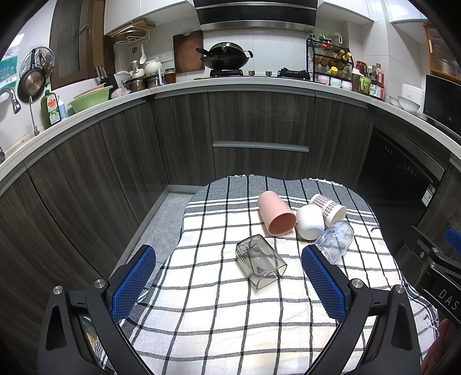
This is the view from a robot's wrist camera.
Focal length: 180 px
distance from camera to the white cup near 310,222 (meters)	0.37
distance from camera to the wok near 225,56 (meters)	0.84
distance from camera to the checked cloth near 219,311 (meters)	0.27
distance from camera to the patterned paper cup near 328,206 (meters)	0.40
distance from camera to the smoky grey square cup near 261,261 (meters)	0.30
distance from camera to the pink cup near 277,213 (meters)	0.38
